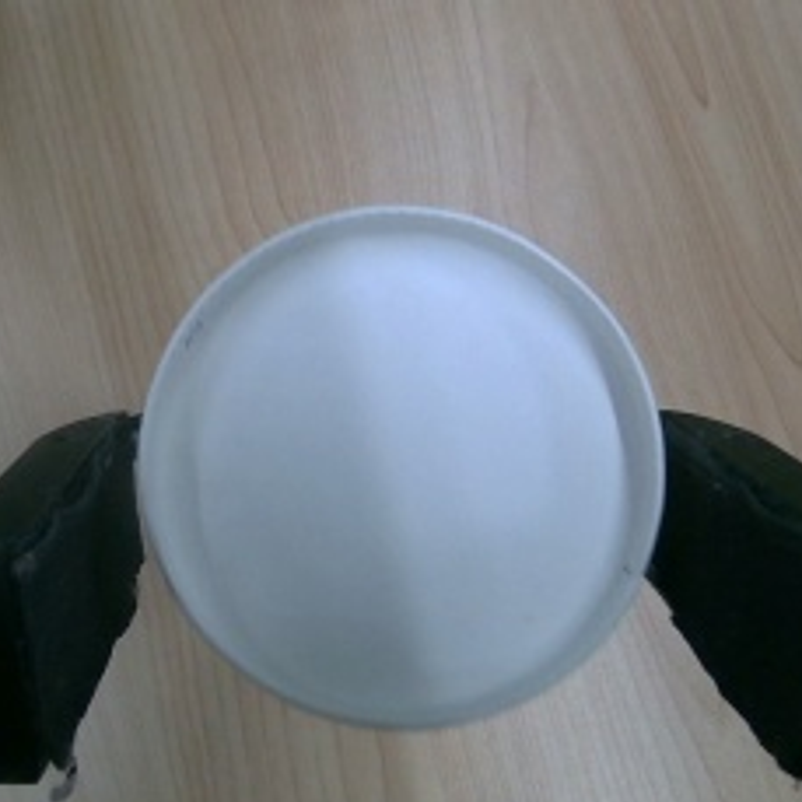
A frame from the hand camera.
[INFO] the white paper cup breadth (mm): 59
